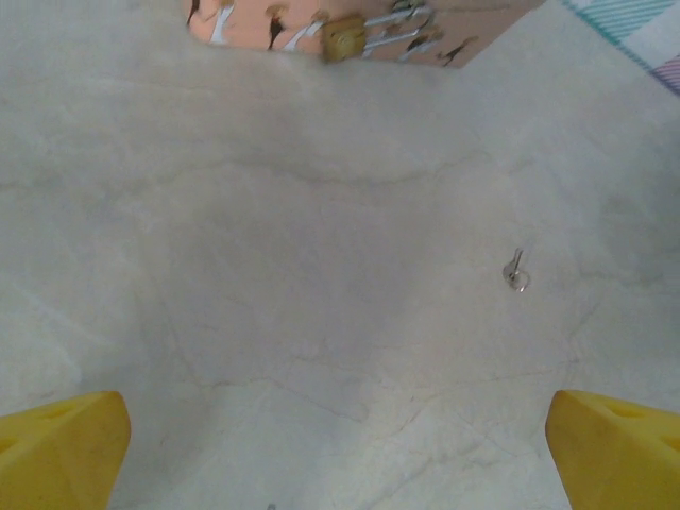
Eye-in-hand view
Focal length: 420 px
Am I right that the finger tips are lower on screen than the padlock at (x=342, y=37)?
Yes.
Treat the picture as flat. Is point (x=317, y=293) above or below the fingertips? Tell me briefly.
Point (x=317, y=293) appears above the fingertips in the picture.
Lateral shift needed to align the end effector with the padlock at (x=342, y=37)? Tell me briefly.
0.5 cm right, more or less.
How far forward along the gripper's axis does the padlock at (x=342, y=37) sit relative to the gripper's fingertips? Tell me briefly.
About 21.5 cm.
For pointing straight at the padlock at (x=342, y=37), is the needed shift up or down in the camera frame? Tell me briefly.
Up from the camera's view.
